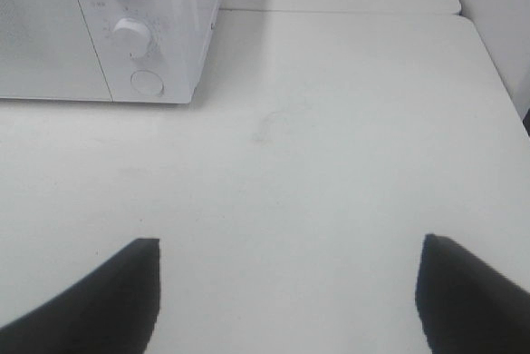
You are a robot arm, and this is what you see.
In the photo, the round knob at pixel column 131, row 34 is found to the left of the gripper.
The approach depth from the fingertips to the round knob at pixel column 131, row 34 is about 35.7 cm.
